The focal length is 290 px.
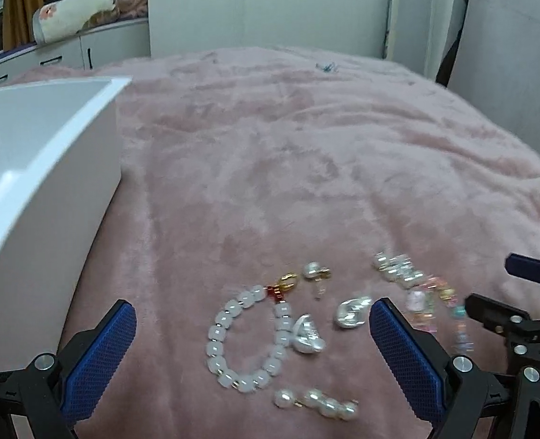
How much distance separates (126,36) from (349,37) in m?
1.119

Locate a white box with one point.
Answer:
[10, 197]

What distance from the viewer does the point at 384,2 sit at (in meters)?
1.141

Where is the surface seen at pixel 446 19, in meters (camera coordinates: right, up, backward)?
(1.164, 1.276, -1.282)

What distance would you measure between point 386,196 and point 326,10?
4.197 feet

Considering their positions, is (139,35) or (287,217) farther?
(139,35)

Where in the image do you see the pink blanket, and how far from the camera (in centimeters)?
(294, 159), 30.5 centimeters

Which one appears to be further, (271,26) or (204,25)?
(271,26)

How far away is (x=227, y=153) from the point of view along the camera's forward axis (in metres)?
0.300

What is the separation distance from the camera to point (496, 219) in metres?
0.269

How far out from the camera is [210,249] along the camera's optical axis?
0.683 feet

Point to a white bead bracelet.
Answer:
(246,344)

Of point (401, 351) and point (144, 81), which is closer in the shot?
point (401, 351)

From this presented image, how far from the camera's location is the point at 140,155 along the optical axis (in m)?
0.281

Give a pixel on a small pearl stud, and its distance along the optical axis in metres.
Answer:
(315, 272), 0.206 metres

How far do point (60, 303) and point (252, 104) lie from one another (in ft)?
1.148

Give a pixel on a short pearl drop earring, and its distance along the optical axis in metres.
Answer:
(317, 402), 0.140 metres

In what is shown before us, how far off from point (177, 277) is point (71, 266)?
0.239 ft

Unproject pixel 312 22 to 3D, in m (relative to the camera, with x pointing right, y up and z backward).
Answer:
(0.213, 0.919, -1.127)

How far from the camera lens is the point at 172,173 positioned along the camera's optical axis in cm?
26.4

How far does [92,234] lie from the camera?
0.607 ft

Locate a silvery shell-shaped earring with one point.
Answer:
[307, 335]

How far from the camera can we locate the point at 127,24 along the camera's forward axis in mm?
1053
